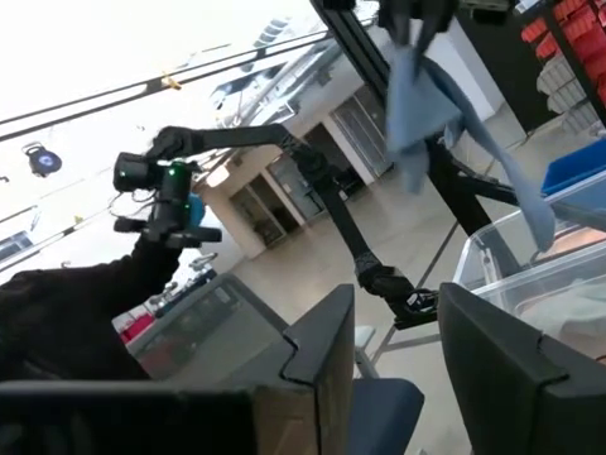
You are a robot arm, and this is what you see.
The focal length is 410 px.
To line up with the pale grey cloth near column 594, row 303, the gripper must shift right.
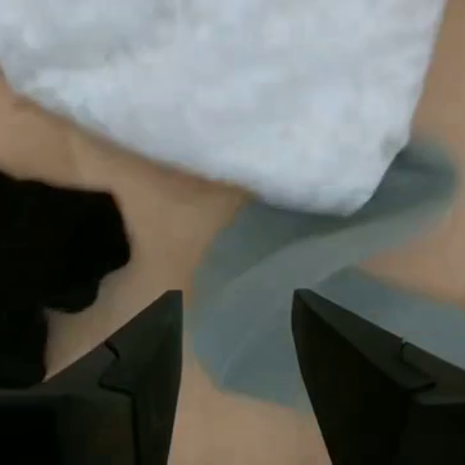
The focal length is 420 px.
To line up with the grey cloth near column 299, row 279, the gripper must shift right.
